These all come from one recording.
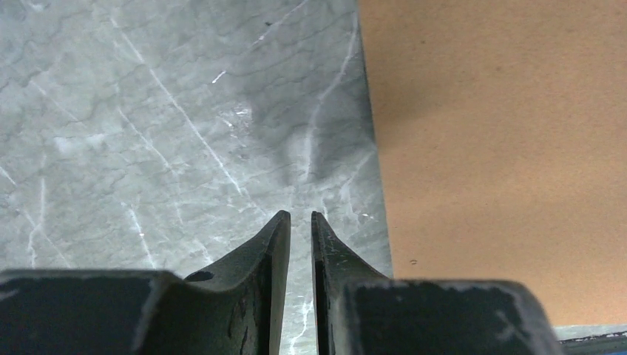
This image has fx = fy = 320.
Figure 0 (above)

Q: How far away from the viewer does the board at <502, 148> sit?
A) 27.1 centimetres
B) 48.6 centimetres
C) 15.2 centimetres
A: C) 15.2 centimetres
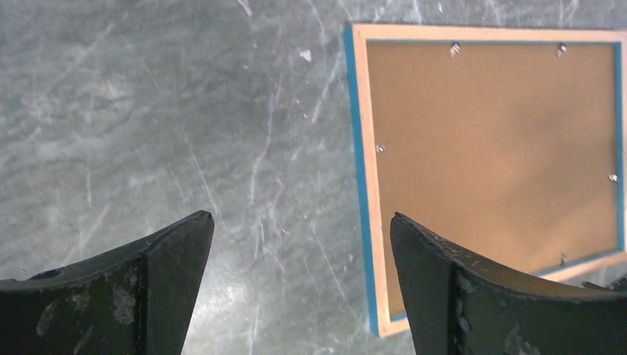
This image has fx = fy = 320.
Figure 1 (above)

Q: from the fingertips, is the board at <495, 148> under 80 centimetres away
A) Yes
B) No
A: A) Yes
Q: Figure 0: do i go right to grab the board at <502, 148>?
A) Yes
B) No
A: A) Yes
